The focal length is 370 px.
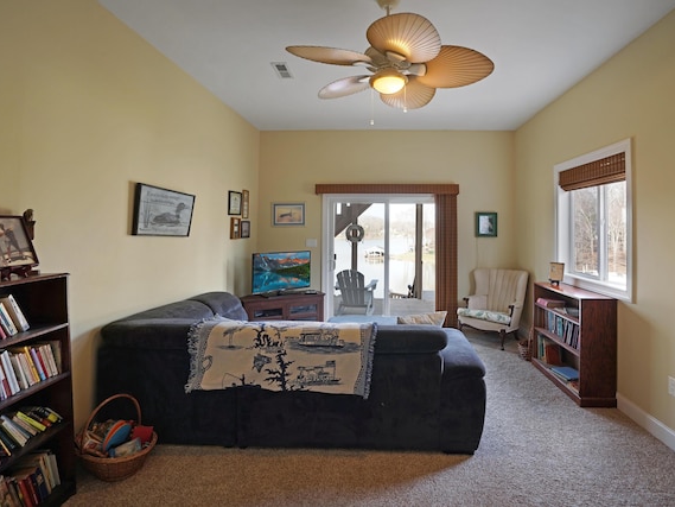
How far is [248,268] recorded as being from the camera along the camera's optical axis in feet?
17.0

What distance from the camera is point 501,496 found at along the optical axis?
1902 millimetres

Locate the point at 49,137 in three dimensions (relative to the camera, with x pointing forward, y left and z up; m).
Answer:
(2.08, 1.55, 0.63)

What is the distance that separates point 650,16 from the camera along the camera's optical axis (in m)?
2.36

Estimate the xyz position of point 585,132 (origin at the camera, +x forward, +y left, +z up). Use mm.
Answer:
(3310, -2285, 1113)

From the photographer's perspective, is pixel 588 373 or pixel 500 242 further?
pixel 500 242

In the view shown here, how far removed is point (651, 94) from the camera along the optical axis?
2472 millimetres

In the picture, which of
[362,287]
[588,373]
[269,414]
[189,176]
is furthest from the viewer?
[362,287]

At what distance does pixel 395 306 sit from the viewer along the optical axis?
5507mm

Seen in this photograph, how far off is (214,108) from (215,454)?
10.8 ft

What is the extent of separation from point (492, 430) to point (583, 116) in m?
2.89

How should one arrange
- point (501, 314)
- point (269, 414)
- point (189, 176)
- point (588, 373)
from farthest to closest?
1. point (501, 314)
2. point (189, 176)
3. point (588, 373)
4. point (269, 414)

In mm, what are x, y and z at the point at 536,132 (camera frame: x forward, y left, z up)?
(4385, -2419, 1465)

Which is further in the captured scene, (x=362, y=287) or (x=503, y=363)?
(x=362, y=287)

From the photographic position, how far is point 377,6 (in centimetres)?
239

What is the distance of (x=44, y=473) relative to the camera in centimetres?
189

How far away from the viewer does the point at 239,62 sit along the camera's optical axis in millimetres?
3239

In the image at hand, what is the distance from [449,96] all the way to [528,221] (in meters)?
1.98

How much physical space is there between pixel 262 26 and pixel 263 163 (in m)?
2.84

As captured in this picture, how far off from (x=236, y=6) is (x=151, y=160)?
1304mm

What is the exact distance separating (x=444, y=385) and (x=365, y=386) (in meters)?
0.49

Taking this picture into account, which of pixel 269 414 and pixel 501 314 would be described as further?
pixel 501 314

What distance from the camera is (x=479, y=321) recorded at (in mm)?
4583
